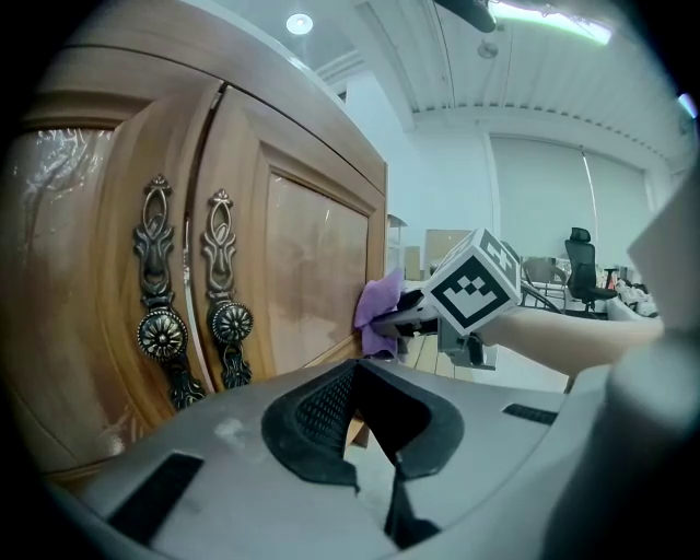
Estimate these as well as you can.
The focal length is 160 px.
Give the 3D distance separating the surface at (201,229) and the surface at (214,201). Tell me briefly.
It comes to 17 mm.
Give the 3D distance separating the surface at (361,212) and the surface at (238,347). Tell me briefly.
It comes to 213 mm.
Give the 3D distance separating the surface at (384,194) and the surface at (259,286). Tell me briefly.
It comes to 268 mm.
Estimate the distance from the camera to the surface at (384,194). Tell me briefly.
Its depth is about 281 mm.
Seen from the camera, which is farther off, the surface at (201,229) or the surface at (238,347)? Tell me briefly.
That's the surface at (238,347).
What's the depth to the surface at (214,201)? Tell me briefly.
Roughly 70 mm.
Where along the depth axis is the surface at (312,154), counting from the camera? Tell me briefly.
About 128 mm from the camera.
